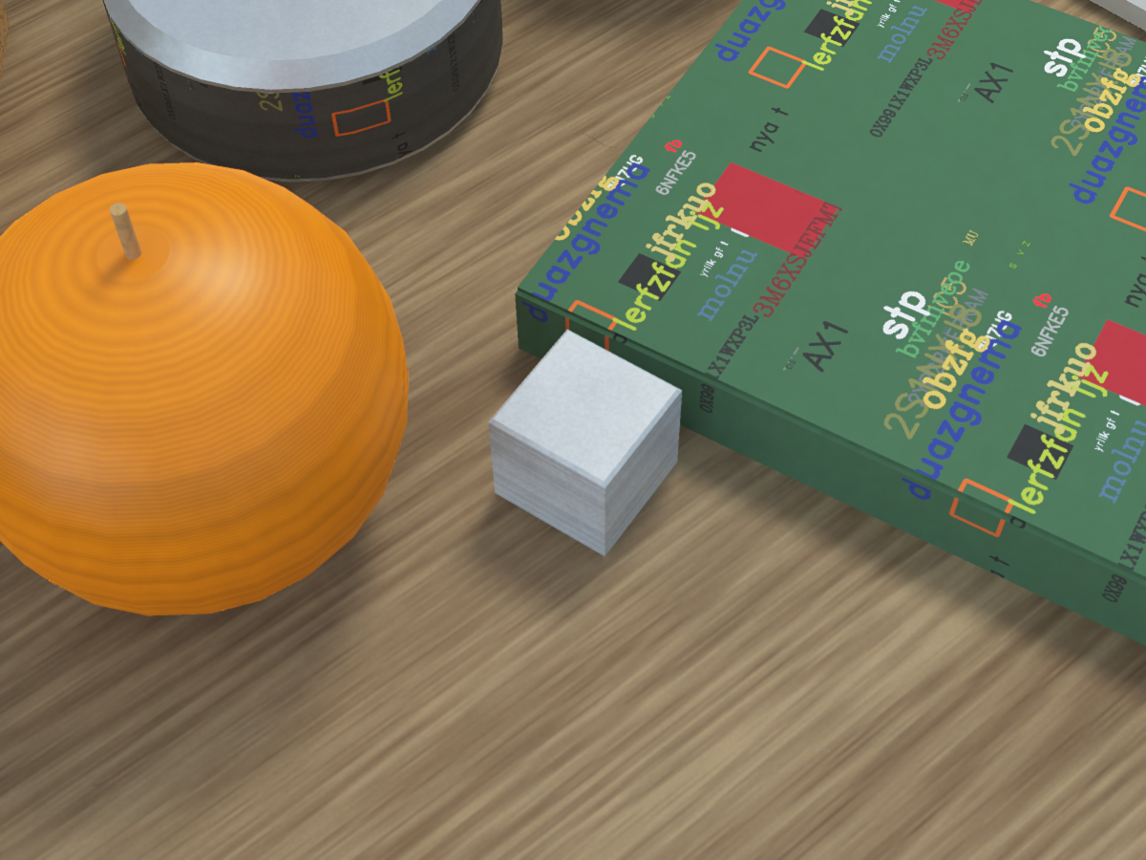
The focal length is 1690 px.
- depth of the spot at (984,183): 13 in
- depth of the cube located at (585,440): 12 in
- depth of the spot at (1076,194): 13 in
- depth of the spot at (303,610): 12 in
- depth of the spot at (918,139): 14 in
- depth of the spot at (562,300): 13 in
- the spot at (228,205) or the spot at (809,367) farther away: the spot at (809,367)
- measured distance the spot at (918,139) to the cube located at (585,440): 4 in
